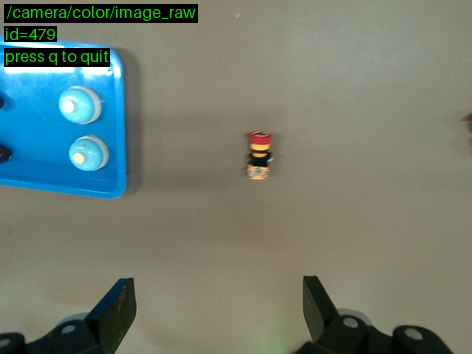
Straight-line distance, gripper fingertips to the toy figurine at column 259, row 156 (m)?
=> Looks like 0.332 metres.
